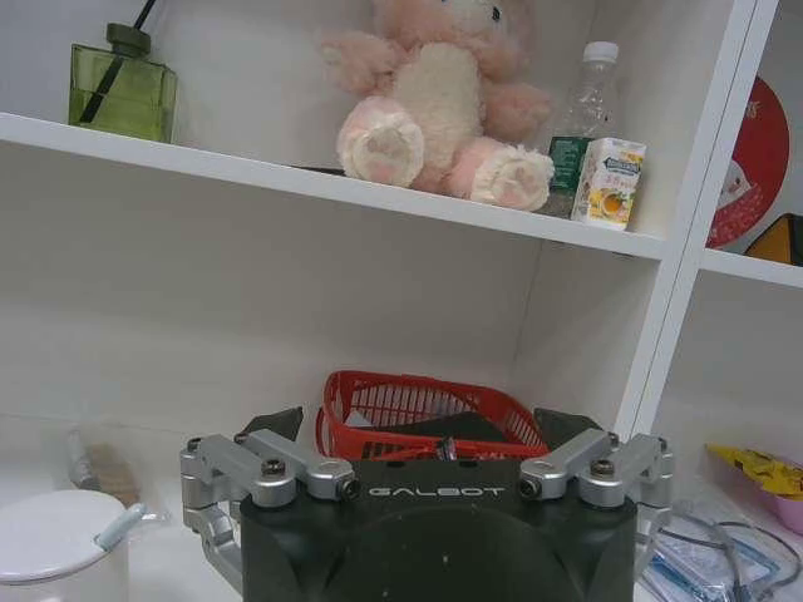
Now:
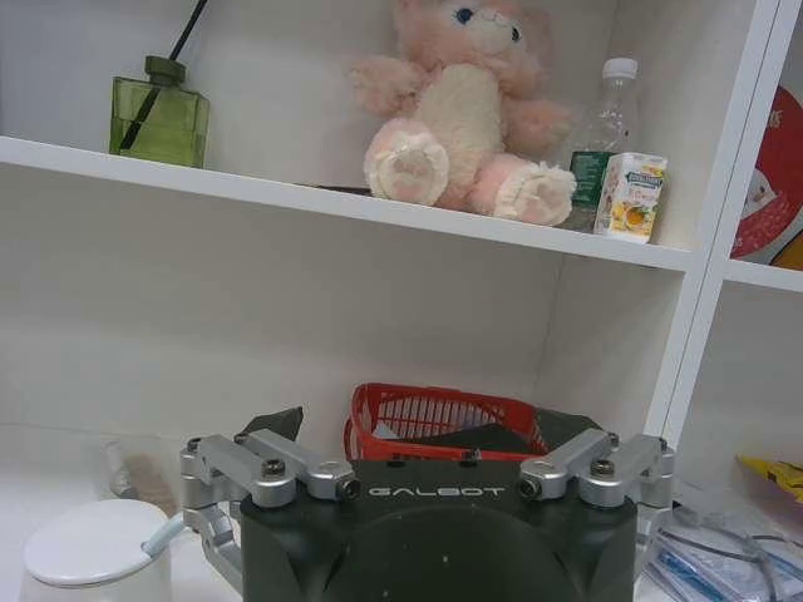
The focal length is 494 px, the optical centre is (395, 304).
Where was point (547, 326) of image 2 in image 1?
[523, 315]
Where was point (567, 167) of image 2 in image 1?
[546, 152]
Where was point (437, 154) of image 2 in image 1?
[412, 134]
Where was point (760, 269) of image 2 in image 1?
[735, 259]
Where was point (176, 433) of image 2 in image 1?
[140, 422]
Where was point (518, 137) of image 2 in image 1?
[497, 120]
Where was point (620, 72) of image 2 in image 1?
[601, 55]
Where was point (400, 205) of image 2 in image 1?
[376, 186]
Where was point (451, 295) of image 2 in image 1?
[427, 282]
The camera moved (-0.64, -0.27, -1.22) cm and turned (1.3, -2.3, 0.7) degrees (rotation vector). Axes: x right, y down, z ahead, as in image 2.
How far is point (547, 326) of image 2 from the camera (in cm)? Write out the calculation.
Match in image 1: (523, 315)
Lens distortion: small
With the camera's turn undone = (523, 315) rotated by (-1.3, 2.3, -0.7) degrees = (545, 325)
Shift in x = 545 − 547 = -2 px, too small to triangulate
Estimated depth ≈ 67.2 cm
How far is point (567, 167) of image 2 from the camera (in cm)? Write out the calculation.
Match in image 1: (546, 152)
Lens distortion: small
With the camera's turn undone = (546, 152) rotated by (-1.3, 2.3, -0.7) degrees = (565, 160)
Shift in y = 160 − 167 = -7 px, too small to triangulate
Estimated depth ≈ 53.0 cm
